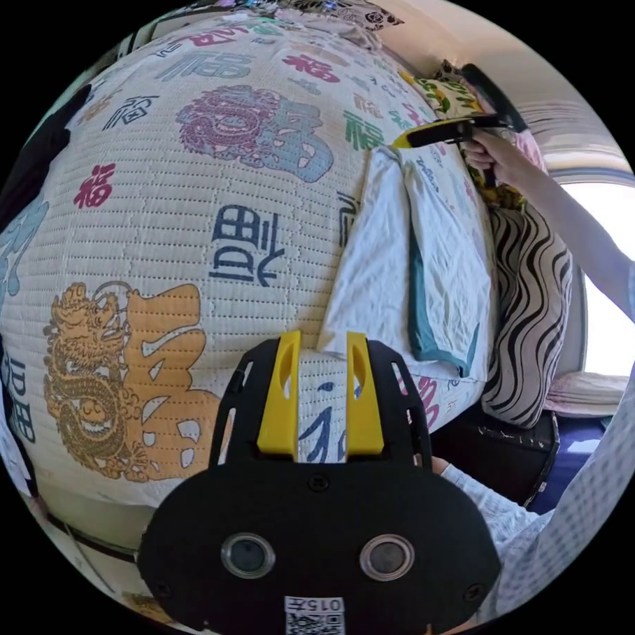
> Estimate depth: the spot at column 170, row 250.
11.1 centimetres
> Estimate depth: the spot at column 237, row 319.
13.5 centimetres
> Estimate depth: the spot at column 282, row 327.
15.2 centimetres
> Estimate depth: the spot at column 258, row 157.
13.7 centimetres
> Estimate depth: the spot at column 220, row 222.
12.7 centimetres
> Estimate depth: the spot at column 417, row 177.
24.3 centimetres
